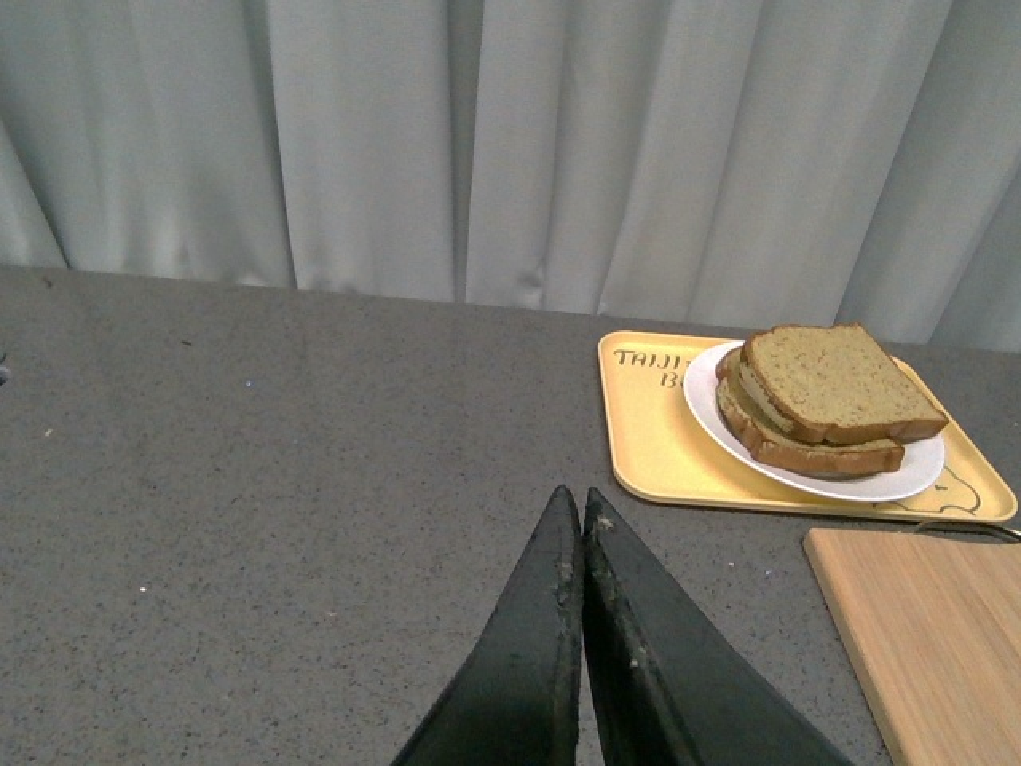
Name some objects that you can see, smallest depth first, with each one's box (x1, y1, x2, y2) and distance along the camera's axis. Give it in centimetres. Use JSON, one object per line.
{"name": "wooden cutting board", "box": [804, 528, 1021, 766], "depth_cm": 38.0}
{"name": "bread sandwich", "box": [716, 324, 948, 477], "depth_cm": 47.1}
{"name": "white plate", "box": [684, 342, 944, 503], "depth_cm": 48.0}
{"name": "yellow tray", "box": [598, 330, 1018, 523], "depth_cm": 51.0}
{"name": "gray curtain", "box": [0, 0, 1021, 351], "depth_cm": 58.9}

